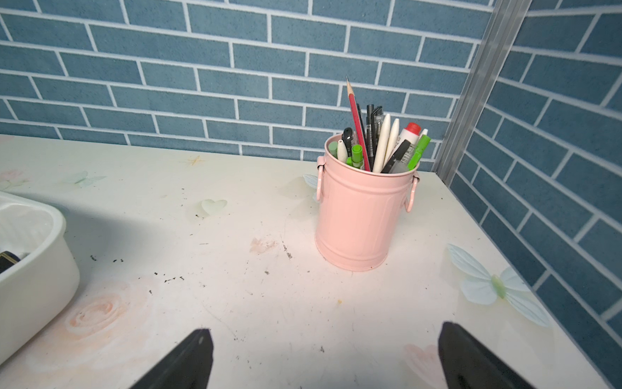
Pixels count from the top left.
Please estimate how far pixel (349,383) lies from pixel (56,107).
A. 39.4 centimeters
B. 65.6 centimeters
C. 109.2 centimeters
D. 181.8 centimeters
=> B
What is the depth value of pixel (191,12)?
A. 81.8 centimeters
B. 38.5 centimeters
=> B
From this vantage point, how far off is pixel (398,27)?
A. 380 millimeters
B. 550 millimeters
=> A
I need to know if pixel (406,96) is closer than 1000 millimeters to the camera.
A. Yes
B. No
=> A
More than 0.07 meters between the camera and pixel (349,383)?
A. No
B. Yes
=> B
